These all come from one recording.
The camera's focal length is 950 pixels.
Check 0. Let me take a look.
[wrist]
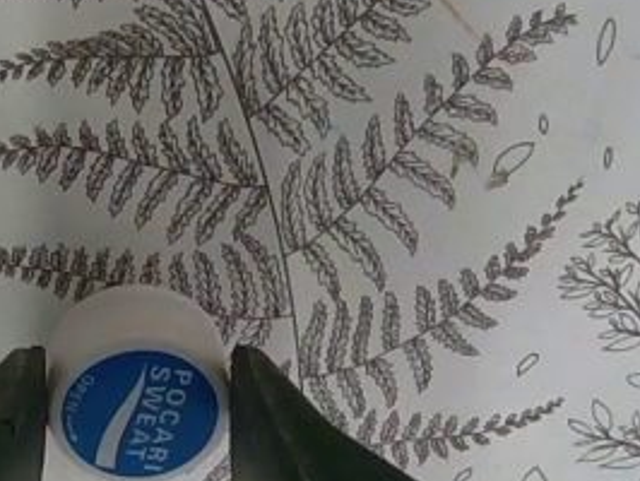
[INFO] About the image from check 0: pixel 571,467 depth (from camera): 7.5 inches
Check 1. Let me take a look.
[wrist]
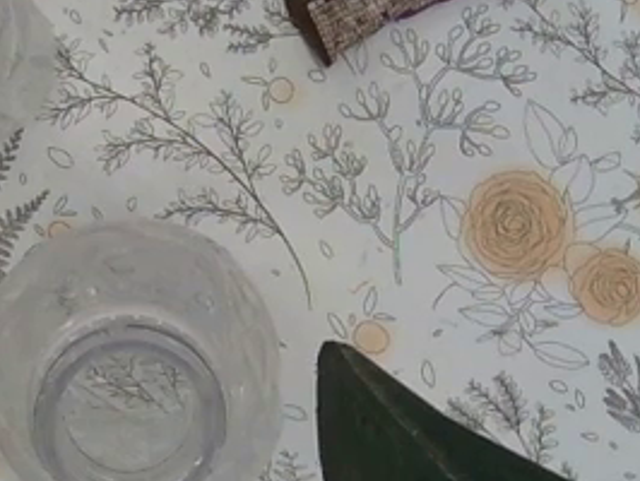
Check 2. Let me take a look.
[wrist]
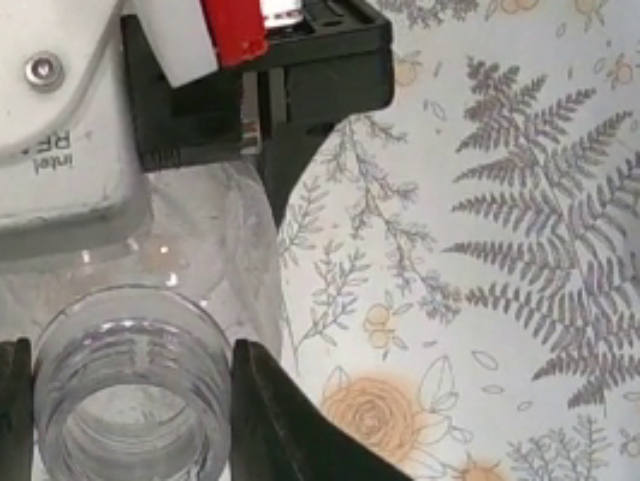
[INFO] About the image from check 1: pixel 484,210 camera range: 13.9 inches
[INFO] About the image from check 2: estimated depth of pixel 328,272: 16.6 inches
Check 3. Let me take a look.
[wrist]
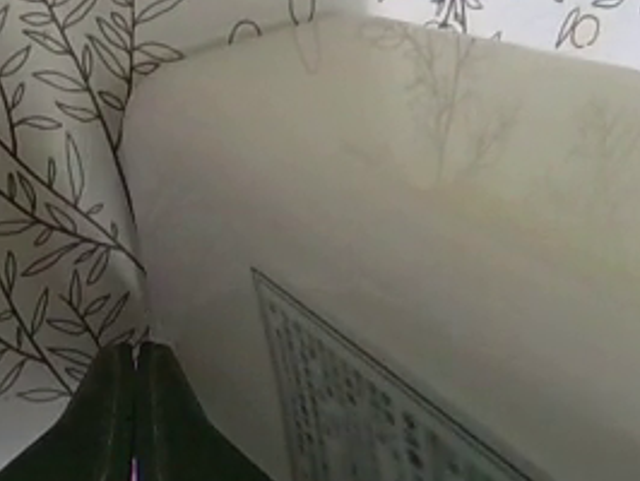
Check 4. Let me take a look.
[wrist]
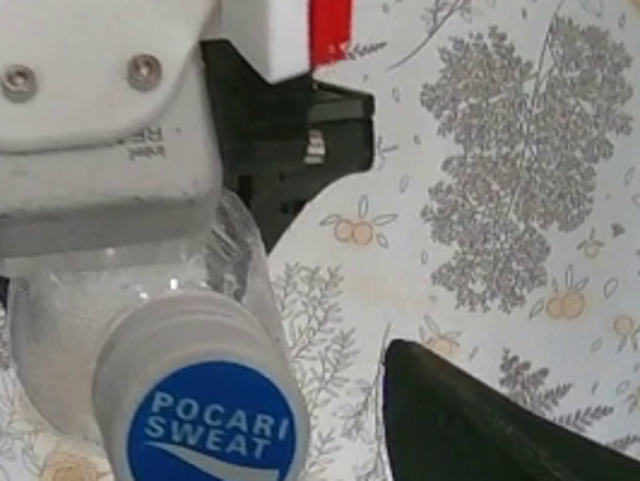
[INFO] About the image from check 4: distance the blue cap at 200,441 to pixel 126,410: 0.5 inches
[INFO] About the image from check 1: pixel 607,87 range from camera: 14.2 inches
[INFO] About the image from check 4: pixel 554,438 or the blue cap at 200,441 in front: Pixel 554,438
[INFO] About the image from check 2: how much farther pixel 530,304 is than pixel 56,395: 11.6 inches
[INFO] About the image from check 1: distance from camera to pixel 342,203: 13.6 inches
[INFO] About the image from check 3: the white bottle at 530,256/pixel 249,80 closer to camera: The white bottle at 530,256
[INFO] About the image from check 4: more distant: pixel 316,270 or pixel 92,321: Pixel 316,270
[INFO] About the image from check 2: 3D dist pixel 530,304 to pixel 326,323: 3.4 inches
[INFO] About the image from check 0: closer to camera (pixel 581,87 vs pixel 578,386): Pixel 581,87
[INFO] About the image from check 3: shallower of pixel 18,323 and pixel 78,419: Pixel 78,419
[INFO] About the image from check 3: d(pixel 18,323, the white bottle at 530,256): 3.4 inches
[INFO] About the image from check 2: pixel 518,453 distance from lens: 17.0 inches
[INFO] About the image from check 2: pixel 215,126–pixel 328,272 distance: 11.5 inches
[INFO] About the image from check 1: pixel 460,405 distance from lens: 13.9 inches
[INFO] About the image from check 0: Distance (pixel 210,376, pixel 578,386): 3.1 inches
